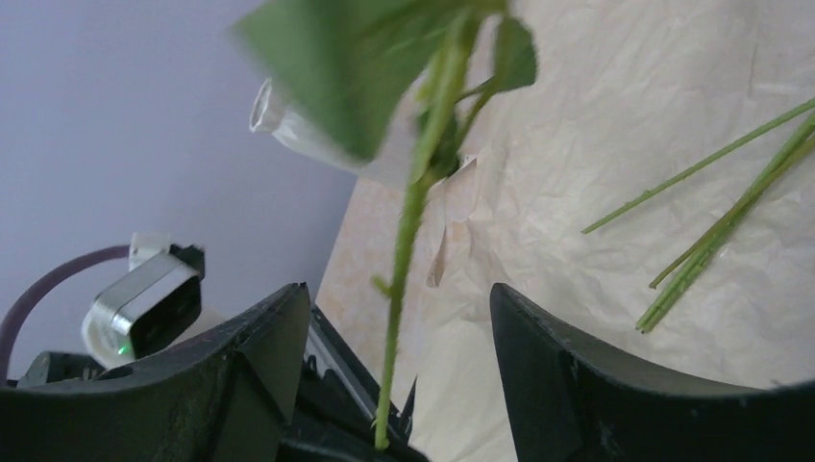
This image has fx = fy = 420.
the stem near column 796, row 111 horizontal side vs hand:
Right
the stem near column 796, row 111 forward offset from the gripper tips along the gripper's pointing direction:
0.14 meters
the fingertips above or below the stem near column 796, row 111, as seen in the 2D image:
Below
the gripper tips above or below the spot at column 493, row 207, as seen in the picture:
Below
